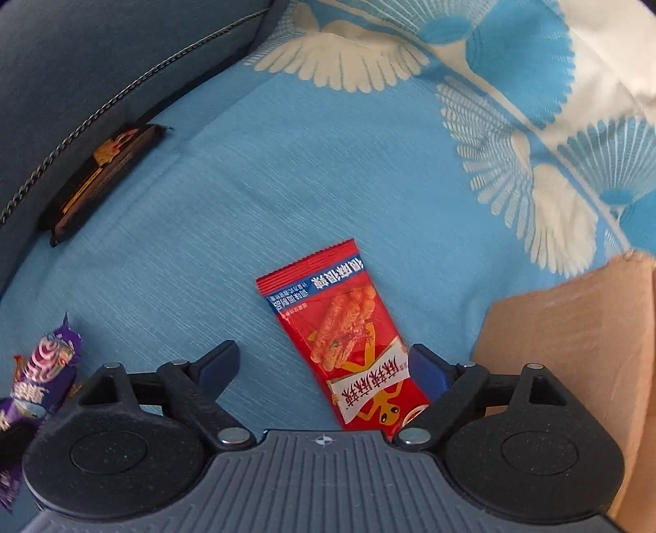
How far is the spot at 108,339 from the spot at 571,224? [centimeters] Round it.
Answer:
40 cm.
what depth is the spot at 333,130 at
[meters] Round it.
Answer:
0.19 m.
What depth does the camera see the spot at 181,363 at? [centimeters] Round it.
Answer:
9 cm.
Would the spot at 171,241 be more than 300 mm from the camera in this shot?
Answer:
Nope.
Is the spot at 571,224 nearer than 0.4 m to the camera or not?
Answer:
Yep.
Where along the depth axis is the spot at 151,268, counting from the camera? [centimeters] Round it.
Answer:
13 cm.
